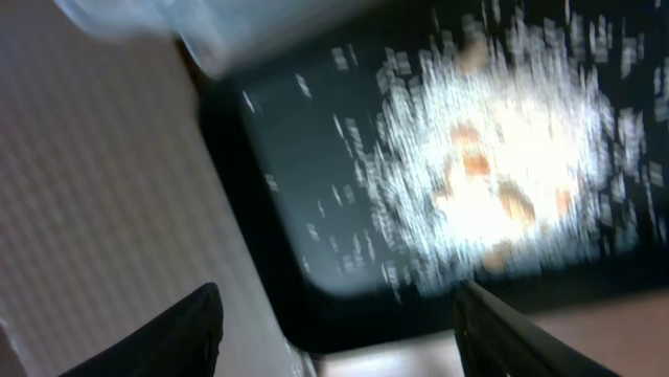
1. tool tip to the black tray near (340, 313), in tool frame
(Unit: cm) No need to be exact. Don't use digits.
right: one centimetre, then down: twelve centimetres, then forward: eleven centimetres
